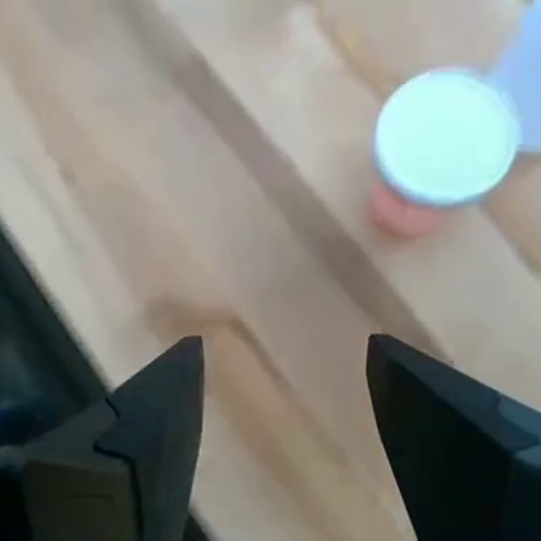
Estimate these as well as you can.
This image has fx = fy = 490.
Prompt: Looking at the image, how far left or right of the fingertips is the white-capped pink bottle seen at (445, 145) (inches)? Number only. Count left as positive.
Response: -1.0

